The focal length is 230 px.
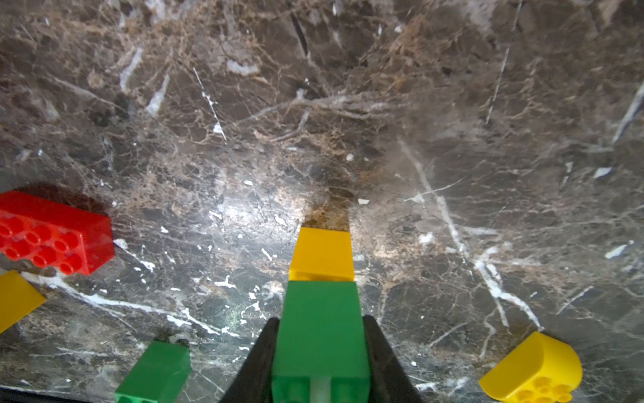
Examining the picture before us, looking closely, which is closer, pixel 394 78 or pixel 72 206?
pixel 394 78

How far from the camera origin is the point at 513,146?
4.62 inches

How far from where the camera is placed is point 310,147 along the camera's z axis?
12.4 cm

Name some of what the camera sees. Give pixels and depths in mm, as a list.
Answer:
- yellow dome [533, 366]: 157 mm
- yellow brick [322, 253]: 120 mm
- green lego brick [320, 324]: 83 mm

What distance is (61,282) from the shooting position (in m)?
0.176

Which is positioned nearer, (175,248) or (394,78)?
(394,78)

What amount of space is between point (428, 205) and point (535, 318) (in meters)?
0.120

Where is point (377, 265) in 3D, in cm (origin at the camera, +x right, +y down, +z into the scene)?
(3.8, 4.0, 15.1)

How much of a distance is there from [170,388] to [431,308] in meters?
0.209

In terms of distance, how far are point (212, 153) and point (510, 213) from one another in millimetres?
175

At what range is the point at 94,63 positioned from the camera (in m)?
0.115

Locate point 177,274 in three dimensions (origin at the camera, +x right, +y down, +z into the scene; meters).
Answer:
(-0.106, 0.051, 0.165)

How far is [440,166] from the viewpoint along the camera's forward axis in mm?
124

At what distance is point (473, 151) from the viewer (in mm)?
119

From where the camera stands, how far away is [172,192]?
14.0 centimetres

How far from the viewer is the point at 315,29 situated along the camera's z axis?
0.341 ft

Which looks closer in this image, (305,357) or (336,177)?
(305,357)

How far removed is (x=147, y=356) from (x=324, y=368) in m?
0.195
